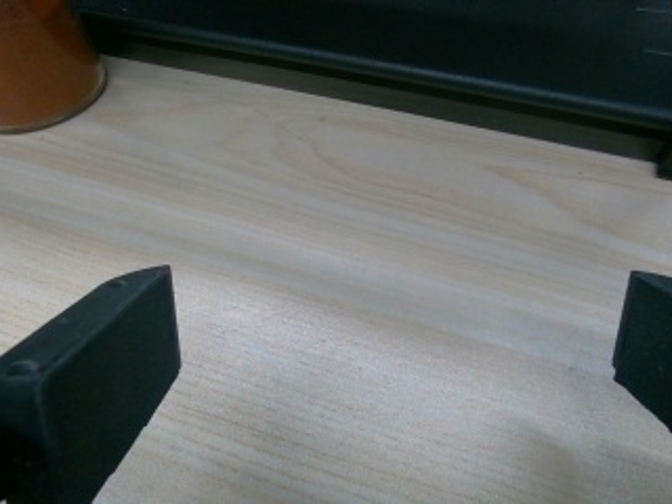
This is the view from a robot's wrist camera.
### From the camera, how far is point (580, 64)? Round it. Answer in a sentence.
Point (580, 64) sits 16 centimeters from the camera.

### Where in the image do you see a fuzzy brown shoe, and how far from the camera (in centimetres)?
This photo doesn't show any fuzzy brown shoe.

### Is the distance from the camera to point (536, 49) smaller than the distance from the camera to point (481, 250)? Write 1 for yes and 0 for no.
0

